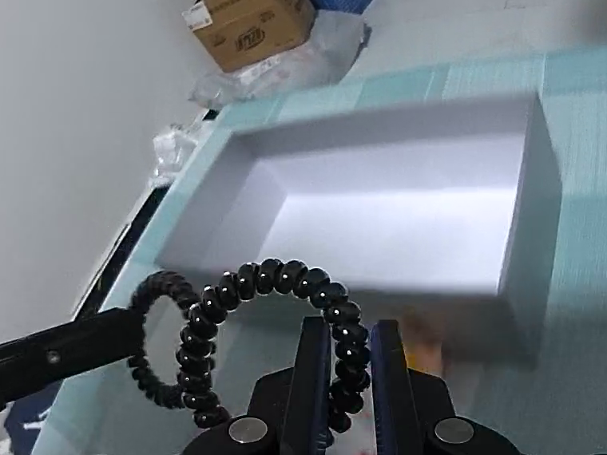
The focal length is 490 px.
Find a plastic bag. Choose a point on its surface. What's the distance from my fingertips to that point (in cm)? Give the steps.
Where the fingertips would meet: pixel (356, 341), depth ~ 12.9 cm
Plastic bag: pixel (327, 53), depth ~ 116.9 cm
Ahead = object depth - fingertip depth = 116.9 - 12.9 = 104.0 cm
Right of the fingertips ~ -6.2 cm
Down from the fingertips ~ -40.8 cm
Distance = sqrt(ahead**2 + right**2 + down**2) = sqrt(104.0**2 + (-6.2)**2 + (-40.8)**2) = 111.9 cm
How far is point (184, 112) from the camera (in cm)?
124.7
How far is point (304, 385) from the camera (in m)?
0.091
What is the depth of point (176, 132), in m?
1.137
